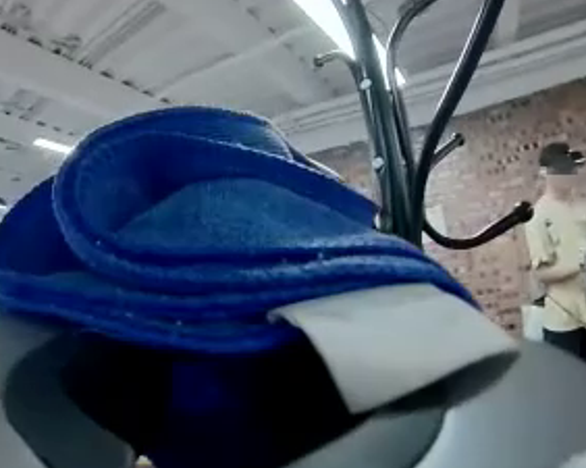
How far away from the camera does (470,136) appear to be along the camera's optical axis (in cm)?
227.6

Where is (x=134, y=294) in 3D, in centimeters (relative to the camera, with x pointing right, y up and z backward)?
(-3.7, -1.6, -7.2)

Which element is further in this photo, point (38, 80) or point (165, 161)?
point (38, 80)

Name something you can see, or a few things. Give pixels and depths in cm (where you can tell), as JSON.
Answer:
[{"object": "cloth", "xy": [175, 225]}, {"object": "rack", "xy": [377, 119], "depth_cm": 31.8}]

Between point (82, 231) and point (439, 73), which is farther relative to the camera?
point (439, 73)

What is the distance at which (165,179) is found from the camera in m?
0.085

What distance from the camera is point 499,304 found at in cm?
220.2

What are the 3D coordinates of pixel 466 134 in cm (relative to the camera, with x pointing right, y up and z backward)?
(138.0, 68.9, -229.1)

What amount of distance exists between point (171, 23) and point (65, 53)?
3.286 ft

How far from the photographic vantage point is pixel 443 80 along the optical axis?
202.9 cm

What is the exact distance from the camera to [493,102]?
215.7 centimetres

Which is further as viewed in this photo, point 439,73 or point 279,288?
point 439,73

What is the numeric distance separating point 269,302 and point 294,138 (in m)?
3.098

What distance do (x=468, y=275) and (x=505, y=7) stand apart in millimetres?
1802

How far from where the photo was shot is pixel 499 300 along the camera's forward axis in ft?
7.220

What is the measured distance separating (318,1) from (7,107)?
3753 mm

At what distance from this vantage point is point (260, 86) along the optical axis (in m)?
2.615

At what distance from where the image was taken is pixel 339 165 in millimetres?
2825
